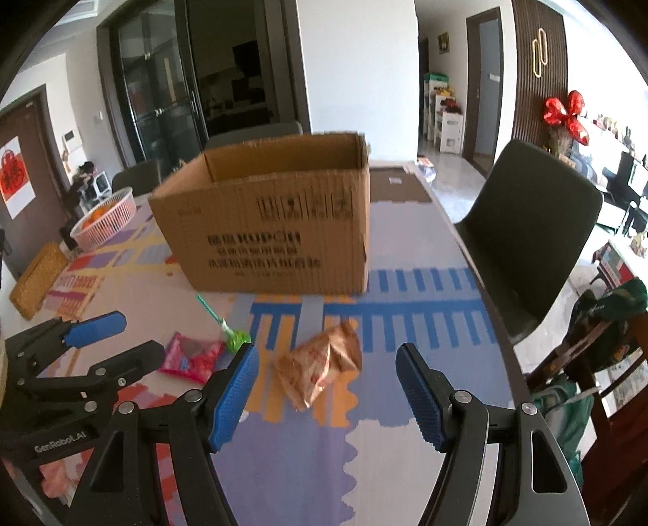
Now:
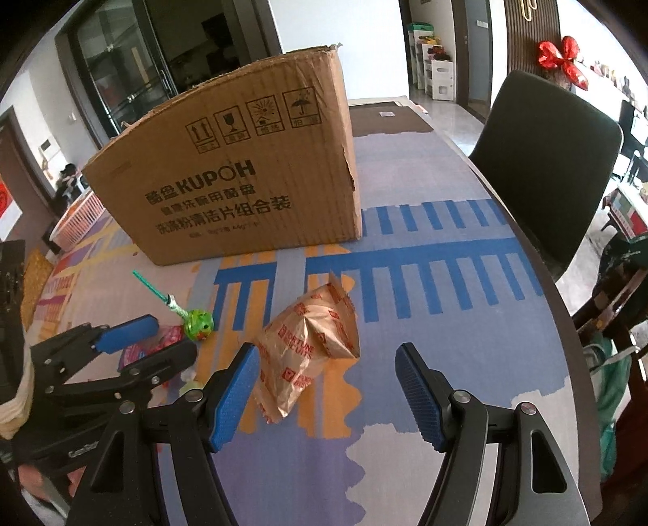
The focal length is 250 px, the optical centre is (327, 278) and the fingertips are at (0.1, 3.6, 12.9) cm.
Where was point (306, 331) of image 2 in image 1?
[329, 351]
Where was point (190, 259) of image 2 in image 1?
[227, 290]
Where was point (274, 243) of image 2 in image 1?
[301, 289]
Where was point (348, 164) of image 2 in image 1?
[365, 244]
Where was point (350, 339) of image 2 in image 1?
[356, 360]
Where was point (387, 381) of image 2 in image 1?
[376, 391]
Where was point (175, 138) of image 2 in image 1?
[246, 204]
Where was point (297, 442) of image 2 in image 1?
[311, 428]
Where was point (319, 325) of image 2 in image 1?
[337, 348]
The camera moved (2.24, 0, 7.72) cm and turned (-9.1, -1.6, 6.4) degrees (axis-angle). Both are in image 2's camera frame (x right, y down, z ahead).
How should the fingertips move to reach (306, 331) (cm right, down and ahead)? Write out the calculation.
Match in image 1: (329, 351)
Lens distortion: small
With the camera's turn undone = (329, 351) rotated by (9.1, 1.6, -6.4) degrees = (342, 309)
Parallax in x = 342 − 306 = 36 px
Pixels from centre = 342 − 327 = 15 px
Depth = (focal length × move right − pixels from centre × move ahead) ÷ parallax = (250 × 2.24 − 15 × 7.72) ÷ 36 = (560 − 115.8) ÷ 36 = 444.2 ÷ 36 = 12.3 cm
Right of the camera = (x − centre x) × depth ÷ focal length = (306 − 327) × 12.3 ÷ 250 = -1.0 cm
Down from the camera = (y − centre y) × depth ÷ focal length = (331 − 278) × 12.3 ÷ 250 = 2.6 cm
From the fingertips = (right, down, depth) − fingertips = (-1.0, 2.6, 12.3) − (0.1, 3.6, 12.9) = (-1.1, -1.0, -0.6) cm
Would the fingertips close on that exact spot? maybe
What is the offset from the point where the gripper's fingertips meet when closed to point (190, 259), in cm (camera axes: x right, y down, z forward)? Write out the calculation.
Match in image 1: (227, 290)
Lens distortion: too large to triangulate
Depth ≈ 22.9 cm
Right of the camera ≈ -14.1 cm
Down from the camera ≈ -2.0 cm
From the fingertips = (right, down, depth) − fingertips = (-14.1, -2.0, 22.9) − (0.1, 3.6, 12.9) = (-14.2, -5.6, 10.0) cm
Would the fingertips close on that exact spot? no
